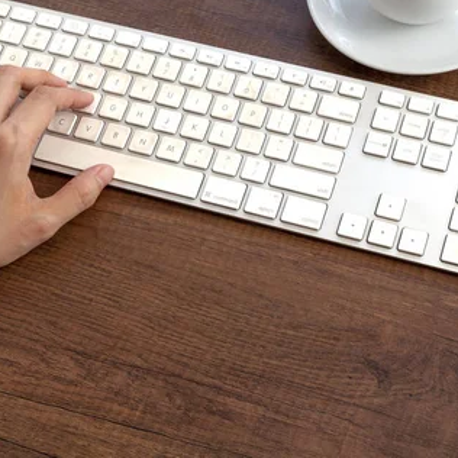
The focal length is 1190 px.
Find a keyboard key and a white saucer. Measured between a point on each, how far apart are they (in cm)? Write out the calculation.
Keyboard key: pixel (121, 165), depth ≈ 77.8 cm
White saucer: pixel (399, 36), depth ≈ 82.1 cm
Gap in the image plane ≈ 20.4 cm
Depth gap = 82.1 - 77.8 = 4.3 cm
Distance = √(gap in the image plane² + depth gap²) = √(20.4² + 4.3²) = 20.8 cm
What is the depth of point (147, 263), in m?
0.758
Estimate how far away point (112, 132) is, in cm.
78.7
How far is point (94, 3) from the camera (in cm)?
86.0
